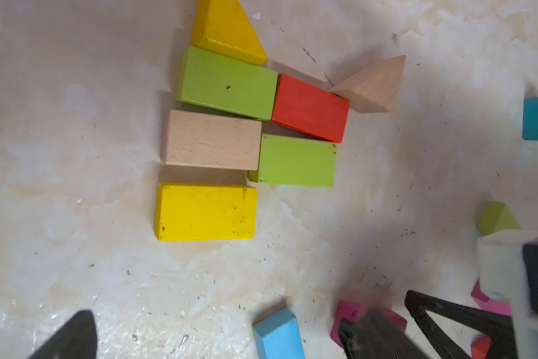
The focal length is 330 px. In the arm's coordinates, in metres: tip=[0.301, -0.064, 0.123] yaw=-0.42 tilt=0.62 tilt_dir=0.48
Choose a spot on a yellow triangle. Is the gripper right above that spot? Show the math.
Yellow triangle: pixel (227, 15)
Spot straight below the gripper: (153, 237)
Error right in the picture ≈ 0.036 m
Error up in the picture ≈ 0.117 m
Picture right, in the arm's axes = (cos(yaw), sin(yaw)) = (cos(-0.42), sin(-0.42)) = (0.913, -0.408)
Picture up, in the arm's axes = (-sin(yaw), cos(yaw)) = (0.408, 0.913)
Move = error right · picture right + error up · picture up = 0.036 · (0.913, -0.408) + 0.117 · (0.408, 0.913) = (0.081, 0.092) m
Target = tip + move = (0.301, -0.064) + (0.081, 0.092) = (0.382, 0.028) m
Distance to move = √(0.081² + 0.092²) = 0.123 m
Lined up (within 0.02 m)? 0.123 ≥ 0.02, so no
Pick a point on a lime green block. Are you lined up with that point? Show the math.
Lime green block: pixel (227, 84)
Spot straight below the gripper: (153, 237)
Error right in the picture ≈ 0.042 m
Error up in the picture ≈ 0.085 m
Picture right, in the arm's axes = (cos(yaw), sin(yaw)) = (cos(-0.42), sin(-0.42)) = (0.913, -0.408)
Picture up, in the arm's axes = (-sin(yaw), cos(yaw)) = (0.408, 0.913)
Move = error right · picture right + error up · picture up = 0.042 · (0.913, -0.408) + 0.085 · (0.408, 0.913) = (0.073, 0.060) m
Target = tip + move = (0.301, -0.064) + (0.073, 0.060) = (0.374, -0.004) m
Distance to move = √(0.073² + 0.060²) = 0.094 m
Lined up (within 0.02 m)? 0.094 ≥ 0.02, so no
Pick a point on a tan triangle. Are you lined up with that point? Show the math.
Tan triangle: pixel (375, 87)
Spot straight below the gripper: (153, 237)
Error right in the picture ≈ 0.144 m
Error up in the picture ≈ 0.086 m
Picture right, in the arm's axes = (cos(yaw), sin(yaw)) = (cos(-0.42), sin(-0.42)) = (0.913, -0.408)
Picture up, in the arm's axes = (-sin(yaw), cos(yaw)) = (0.408, 0.913)
Move = error right · picture right + error up · picture up = 0.144 · (0.913, -0.408) + 0.086 · (0.408, 0.913) = (0.167, 0.020) m
Target = tip + move = (0.301, -0.064) + (0.167, 0.020) = (0.468, -0.044) m
Distance to move = √(0.167² + 0.020²) = 0.168 m
Lined up (within 0.02 m)? 0.168 ≥ 0.02, so no
